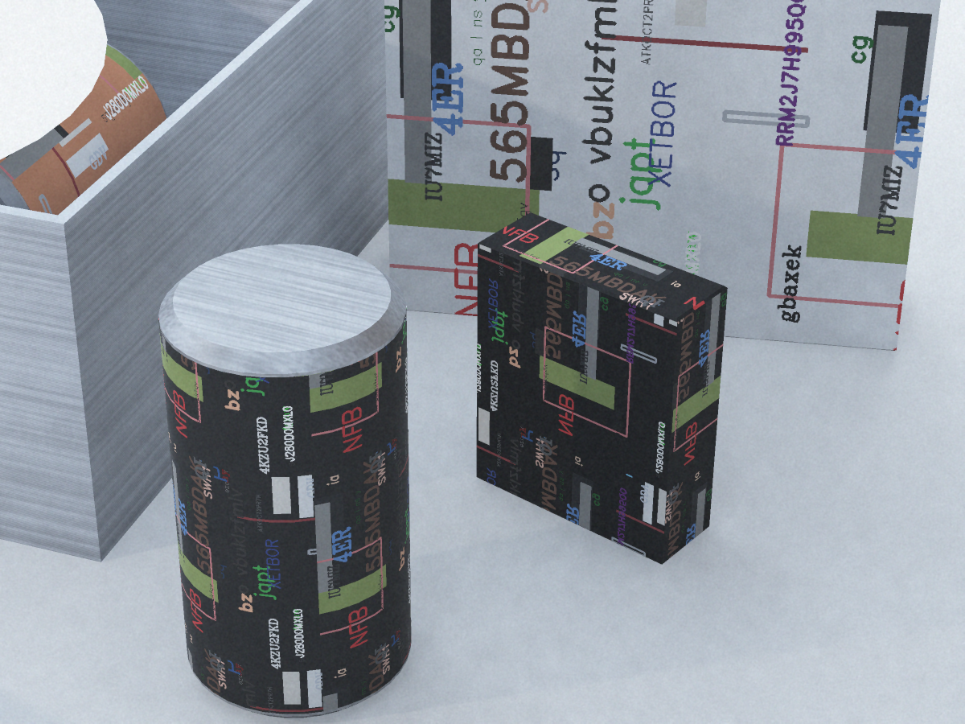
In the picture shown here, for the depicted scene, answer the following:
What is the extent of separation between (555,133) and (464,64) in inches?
1.60

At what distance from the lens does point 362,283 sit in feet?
1.87

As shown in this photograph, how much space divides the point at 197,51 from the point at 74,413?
0.27 meters

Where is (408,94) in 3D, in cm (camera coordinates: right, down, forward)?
(-2.6, -9.5, 75.3)

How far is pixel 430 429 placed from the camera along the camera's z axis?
732 millimetres

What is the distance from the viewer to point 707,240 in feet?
2.51

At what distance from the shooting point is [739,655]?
63.0 cm

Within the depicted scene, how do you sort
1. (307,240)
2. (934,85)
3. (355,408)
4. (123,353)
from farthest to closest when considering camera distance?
(934,85), (307,240), (123,353), (355,408)

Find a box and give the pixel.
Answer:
(598, 384)

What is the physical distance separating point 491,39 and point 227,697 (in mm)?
259

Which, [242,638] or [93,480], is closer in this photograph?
[242,638]

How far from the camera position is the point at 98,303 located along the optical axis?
633mm

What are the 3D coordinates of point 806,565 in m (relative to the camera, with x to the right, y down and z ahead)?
(0.102, 0.064, 0.667)

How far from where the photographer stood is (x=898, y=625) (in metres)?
0.64

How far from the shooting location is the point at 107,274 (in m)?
0.64

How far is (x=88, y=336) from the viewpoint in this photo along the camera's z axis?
0.63 meters

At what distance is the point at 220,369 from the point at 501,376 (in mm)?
154

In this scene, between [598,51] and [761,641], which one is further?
[598,51]
